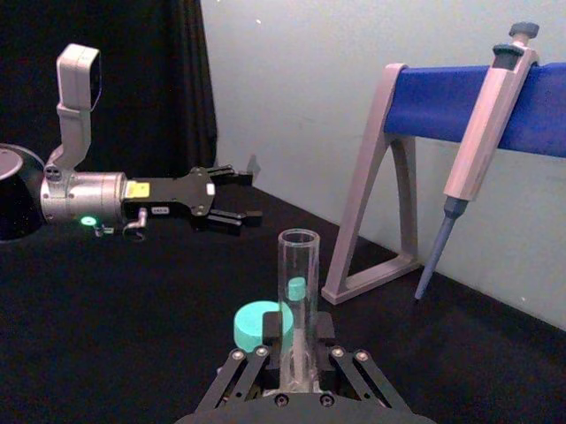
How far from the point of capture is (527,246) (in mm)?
393

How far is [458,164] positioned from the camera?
0.907 ft

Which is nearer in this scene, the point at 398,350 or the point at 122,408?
the point at 122,408

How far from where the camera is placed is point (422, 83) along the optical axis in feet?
1.12

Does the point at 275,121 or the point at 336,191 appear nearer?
the point at 336,191

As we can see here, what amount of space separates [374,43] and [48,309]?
553 millimetres

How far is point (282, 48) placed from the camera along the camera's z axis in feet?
2.23

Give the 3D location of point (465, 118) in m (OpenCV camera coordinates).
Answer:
(0.162, -0.082, 0.304)

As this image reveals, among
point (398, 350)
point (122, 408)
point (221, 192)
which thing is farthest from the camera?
point (221, 192)

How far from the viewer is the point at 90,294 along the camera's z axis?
0.43 metres

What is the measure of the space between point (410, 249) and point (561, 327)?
181 millimetres

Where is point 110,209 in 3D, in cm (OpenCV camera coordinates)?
(-17.7, -0.3, 36.0)

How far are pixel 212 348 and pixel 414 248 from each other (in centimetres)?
30.0

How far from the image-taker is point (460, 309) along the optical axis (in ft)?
1.34

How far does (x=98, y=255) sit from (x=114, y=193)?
0.706 ft

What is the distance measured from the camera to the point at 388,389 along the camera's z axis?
120mm

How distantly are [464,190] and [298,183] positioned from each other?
1.558 feet

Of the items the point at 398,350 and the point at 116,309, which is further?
the point at 116,309

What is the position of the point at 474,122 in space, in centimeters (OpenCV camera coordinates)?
(15.0, -7.0, 26.8)

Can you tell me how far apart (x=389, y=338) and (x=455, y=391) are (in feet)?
0.25

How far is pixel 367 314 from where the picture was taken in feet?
1.31

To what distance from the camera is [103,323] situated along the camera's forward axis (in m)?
0.38

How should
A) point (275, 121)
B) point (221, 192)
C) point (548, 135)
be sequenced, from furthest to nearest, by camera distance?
point (221, 192) → point (275, 121) → point (548, 135)
